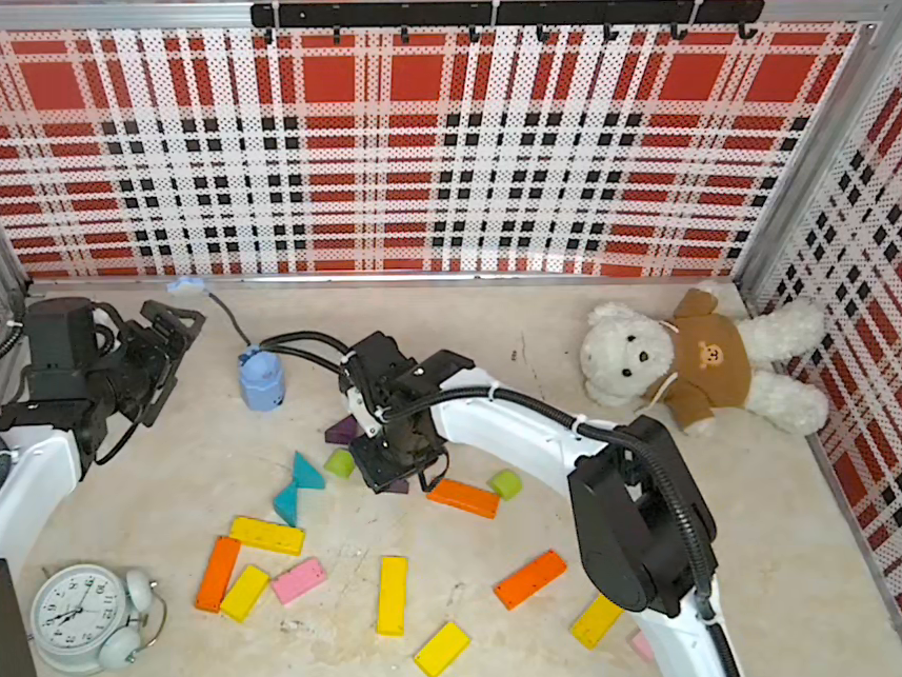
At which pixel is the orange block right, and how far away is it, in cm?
(519, 585), 90.8 cm
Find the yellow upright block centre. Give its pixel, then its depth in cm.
(394, 618), 88.2 cm
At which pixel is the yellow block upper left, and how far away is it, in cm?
(281, 539), 94.2 cm
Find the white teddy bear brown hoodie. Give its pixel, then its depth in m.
(632, 359), 1.029 m
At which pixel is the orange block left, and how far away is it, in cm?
(223, 558), 93.5 cm
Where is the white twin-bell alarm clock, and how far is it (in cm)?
(93, 621), 84.7 cm
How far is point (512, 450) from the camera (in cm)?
65.5
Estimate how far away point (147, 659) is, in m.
0.843
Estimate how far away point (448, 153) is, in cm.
111.3
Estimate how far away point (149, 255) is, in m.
1.255
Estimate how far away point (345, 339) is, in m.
0.833
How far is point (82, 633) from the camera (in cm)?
83.9
